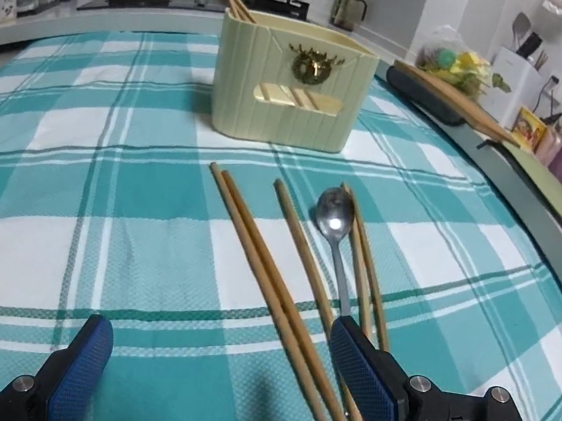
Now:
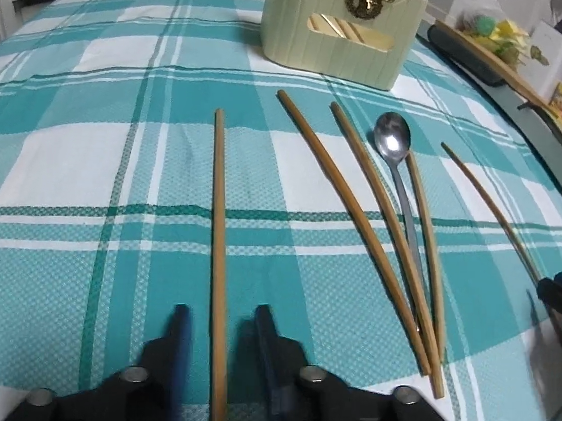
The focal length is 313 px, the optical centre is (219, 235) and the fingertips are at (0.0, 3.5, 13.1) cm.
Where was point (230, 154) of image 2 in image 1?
[169, 251]
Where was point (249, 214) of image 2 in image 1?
[183, 315]
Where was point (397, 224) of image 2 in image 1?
[329, 312]
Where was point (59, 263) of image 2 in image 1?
[19, 363]
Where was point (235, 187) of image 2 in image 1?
[172, 287]
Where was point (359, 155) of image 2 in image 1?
[297, 240]
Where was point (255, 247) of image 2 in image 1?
[188, 349]
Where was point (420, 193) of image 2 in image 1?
[362, 269]
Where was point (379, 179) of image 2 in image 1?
[315, 264]
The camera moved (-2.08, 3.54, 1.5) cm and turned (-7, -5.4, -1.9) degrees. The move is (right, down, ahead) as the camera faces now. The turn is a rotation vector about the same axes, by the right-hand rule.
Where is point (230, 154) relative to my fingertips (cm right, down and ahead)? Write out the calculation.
Same point in image 1: (169, 251)
Lens distortion: small
Without the rotation = (169, 251) rotated by (7, 5.4, 1.9) degrees = (199, 212)
Shift in y = 212 - 154 = 58 px
Pixels from centre = 212 - 235 = -23 px
Depth = (focal length * move down - pixels from centre * move ahead) / shift = (313 * 3.54 - (-23) * 1.5) / 58 = (1108.02 - (-34.5)) / 58 = 1142.52 / 58 = 19.7 cm
Right of the camera = (x - centre x) * depth / focal length = (230 - 219) * 19.7 / 313 = 0.7 cm
Down from the camera = (y - centre y) * depth / focal length = (154 - 235) * 19.7 / 313 = -5.1 cm
Offset = (right, down, depth) - fingertips = (0.7, -5.1, 19.7) - (0.0, 3.5, 13.1) = (0.7, -8.6, 6.6) cm
Between the fingers? no
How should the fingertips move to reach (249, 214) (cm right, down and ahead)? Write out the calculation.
Same point in image 1: (183, 315)
Lens distortion: small
Without the rotation = (183, 315) rotated by (7, 5.4, 1.9) degrees = (211, 274)
Shift in y = 274 - 214 = 60 px
Pixels from centre = 274 - 235 = 39 px
Depth = (focal length * move down - pixels from centre * move ahead) / shift = (313 * 3.54 - 39 * 1.5) / 60 = (1108.02 - 58.5) / 60 = 1049.52 / 60 = 17.5 cm
Right of the camera = (x - centre x) * depth / focal length = (249 - 219) * 17.5 / 313 = 1.7 cm
Down from the camera = (y - centre y) * depth / focal length = (214 - 235) * 17.5 / 313 = -1.2 cm
Offset = (right, down, depth) - fingertips = (1.7, -1.2, 17.5) - (0.0, 3.5, 13.1) = (1.7, -4.7, 4.4) cm
Between the fingers? no
